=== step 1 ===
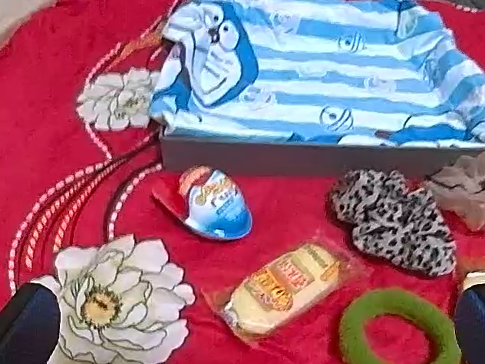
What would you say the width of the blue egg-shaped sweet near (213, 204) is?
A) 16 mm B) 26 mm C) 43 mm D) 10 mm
C
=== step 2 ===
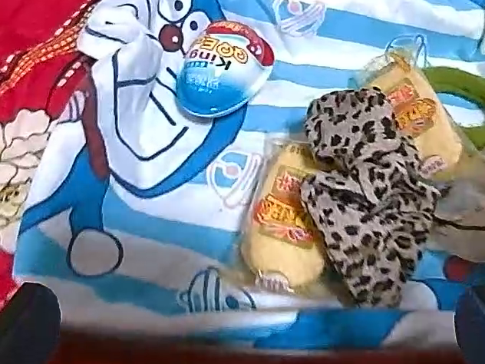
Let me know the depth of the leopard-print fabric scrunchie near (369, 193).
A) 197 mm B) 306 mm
A
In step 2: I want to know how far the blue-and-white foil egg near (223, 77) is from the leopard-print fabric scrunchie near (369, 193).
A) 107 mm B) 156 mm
A
